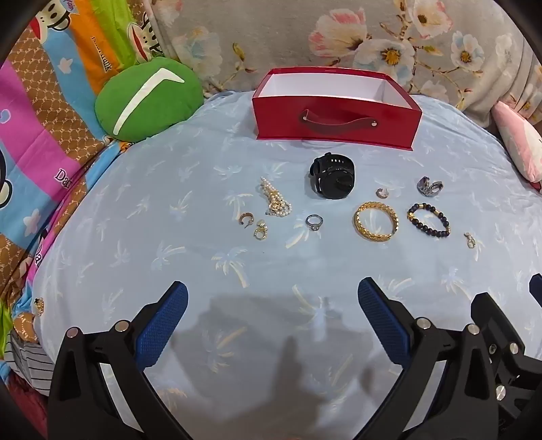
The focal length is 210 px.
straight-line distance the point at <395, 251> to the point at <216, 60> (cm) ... 70.0
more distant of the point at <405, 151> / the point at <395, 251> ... point at <405, 151>
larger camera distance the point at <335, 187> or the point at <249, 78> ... point at <249, 78>
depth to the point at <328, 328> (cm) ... 16.5
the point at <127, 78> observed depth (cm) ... 41.6
